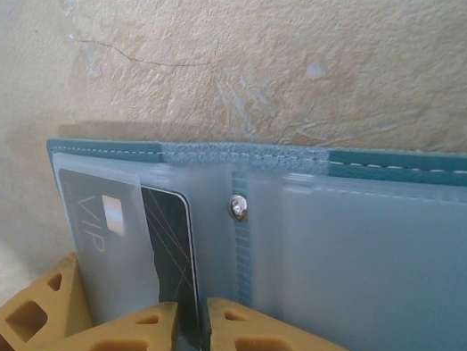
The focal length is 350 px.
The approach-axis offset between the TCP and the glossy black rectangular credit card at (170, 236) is 9 millimeters.
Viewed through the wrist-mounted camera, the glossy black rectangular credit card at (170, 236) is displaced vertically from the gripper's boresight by 19 millimeters up.
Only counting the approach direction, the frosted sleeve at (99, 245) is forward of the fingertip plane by 29 millimeters.
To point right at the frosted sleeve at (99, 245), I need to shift 32 millimeters left and 2 millimeters up.
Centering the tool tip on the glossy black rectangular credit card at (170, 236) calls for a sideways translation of 6 millimeters left.
